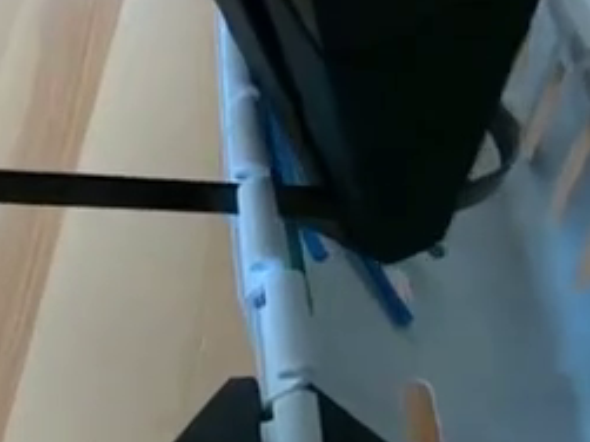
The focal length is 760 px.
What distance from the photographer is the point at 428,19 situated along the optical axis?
3.51 inches

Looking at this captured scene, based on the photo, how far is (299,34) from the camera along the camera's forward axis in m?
0.09

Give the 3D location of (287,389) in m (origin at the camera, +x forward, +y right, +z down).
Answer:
(0.088, -0.001, 0.020)

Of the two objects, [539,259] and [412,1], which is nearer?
[412,1]

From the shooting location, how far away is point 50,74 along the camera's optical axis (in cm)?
25.2

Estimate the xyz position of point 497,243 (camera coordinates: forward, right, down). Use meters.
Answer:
(0.151, 0.038, 0.005)

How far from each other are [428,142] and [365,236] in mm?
18

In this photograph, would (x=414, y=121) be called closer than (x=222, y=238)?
Yes

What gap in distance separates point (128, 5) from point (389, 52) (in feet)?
0.61

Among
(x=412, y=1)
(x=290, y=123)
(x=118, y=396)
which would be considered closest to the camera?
(x=412, y=1)

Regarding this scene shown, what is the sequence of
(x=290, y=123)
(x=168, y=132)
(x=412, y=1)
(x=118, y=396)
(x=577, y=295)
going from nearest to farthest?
(x=412, y=1) → (x=290, y=123) → (x=577, y=295) → (x=118, y=396) → (x=168, y=132)

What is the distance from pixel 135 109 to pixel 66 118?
0.03 metres

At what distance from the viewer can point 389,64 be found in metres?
0.09

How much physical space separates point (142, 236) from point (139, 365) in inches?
1.48

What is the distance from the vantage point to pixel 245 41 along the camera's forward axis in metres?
0.11

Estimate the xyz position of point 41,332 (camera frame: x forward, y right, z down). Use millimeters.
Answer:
(191, -66, 29)

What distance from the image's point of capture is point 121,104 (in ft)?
0.76

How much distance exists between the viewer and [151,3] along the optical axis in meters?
0.25

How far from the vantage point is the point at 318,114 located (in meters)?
0.10

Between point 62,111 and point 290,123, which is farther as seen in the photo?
point 62,111

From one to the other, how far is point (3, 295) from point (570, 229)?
14.5cm

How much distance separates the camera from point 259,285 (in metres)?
0.10

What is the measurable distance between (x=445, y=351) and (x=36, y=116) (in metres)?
0.16
